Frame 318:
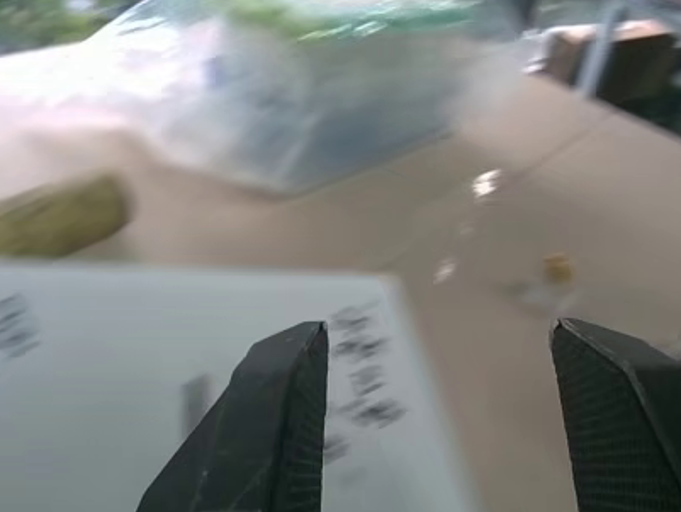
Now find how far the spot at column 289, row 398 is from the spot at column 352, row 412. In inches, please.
3.9 inches
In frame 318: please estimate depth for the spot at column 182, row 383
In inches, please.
6.5 inches
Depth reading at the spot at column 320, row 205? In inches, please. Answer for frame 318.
20.0 inches
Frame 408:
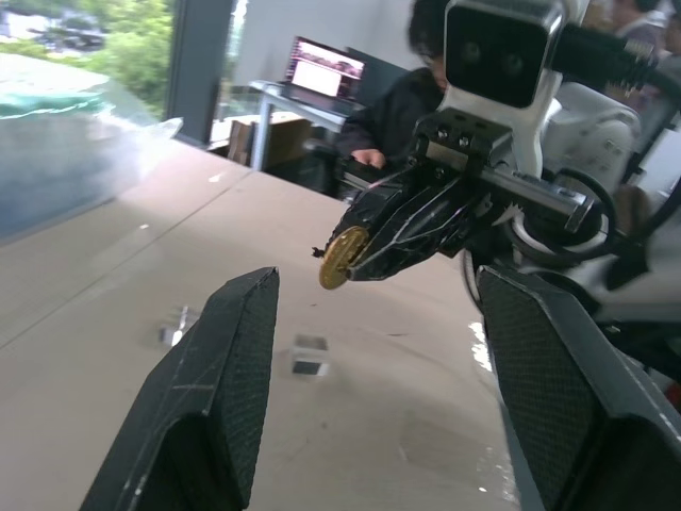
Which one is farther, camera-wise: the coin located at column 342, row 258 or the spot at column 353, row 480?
The spot at column 353, row 480
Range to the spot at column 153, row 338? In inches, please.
13.1 inches
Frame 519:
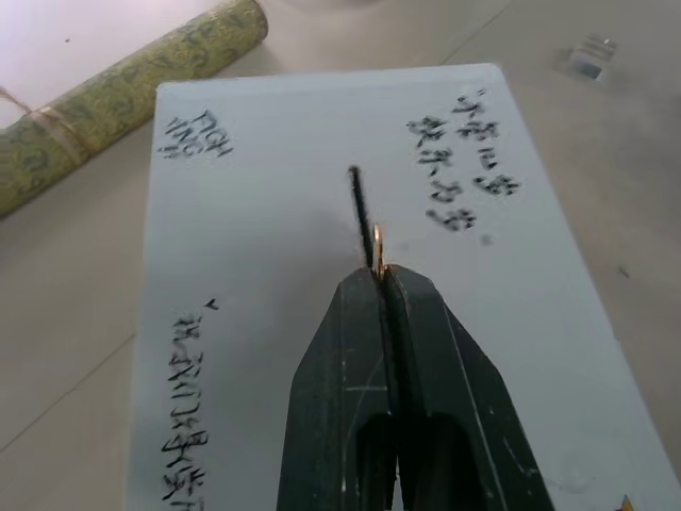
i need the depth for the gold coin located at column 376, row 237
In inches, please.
4.3 inches
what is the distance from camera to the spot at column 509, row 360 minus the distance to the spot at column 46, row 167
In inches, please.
-6.7 inches
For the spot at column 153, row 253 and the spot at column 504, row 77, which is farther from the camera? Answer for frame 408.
The spot at column 153, row 253
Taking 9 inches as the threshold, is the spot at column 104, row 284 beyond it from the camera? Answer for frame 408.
Yes
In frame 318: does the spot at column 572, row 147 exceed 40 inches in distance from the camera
No
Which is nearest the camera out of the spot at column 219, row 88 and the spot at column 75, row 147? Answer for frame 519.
The spot at column 219, row 88
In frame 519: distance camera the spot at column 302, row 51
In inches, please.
14.4 inches
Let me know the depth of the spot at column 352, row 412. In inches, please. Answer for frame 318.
6.6 inches
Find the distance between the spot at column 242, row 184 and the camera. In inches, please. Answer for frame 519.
5.1 inches
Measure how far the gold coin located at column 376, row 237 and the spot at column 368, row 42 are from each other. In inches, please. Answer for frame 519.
12.8 inches
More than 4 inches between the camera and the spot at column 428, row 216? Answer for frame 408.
Yes
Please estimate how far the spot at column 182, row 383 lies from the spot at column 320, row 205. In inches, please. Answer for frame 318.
13.8 inches
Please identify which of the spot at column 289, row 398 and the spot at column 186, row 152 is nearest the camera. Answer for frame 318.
The spot at column 289, row 398
